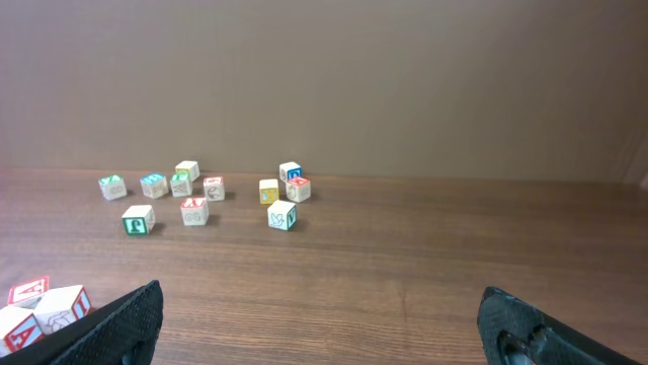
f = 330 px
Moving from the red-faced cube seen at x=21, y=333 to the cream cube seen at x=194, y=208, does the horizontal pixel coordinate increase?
yes
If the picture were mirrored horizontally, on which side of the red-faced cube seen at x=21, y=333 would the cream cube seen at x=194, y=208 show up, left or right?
left
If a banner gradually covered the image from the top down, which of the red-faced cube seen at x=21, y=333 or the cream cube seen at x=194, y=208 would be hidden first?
the cream cube
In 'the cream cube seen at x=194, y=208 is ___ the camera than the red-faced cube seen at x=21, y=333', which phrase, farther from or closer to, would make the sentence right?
farther from
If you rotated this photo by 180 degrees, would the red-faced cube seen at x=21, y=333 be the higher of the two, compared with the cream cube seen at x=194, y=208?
yes
